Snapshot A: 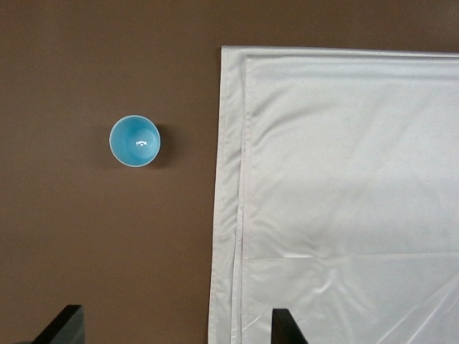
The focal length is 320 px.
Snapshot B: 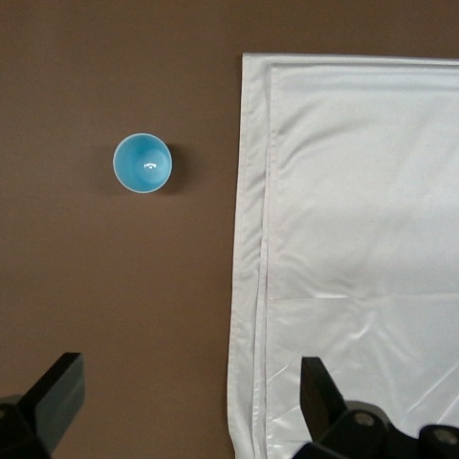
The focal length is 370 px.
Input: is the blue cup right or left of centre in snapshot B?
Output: left
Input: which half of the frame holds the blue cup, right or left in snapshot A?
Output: left
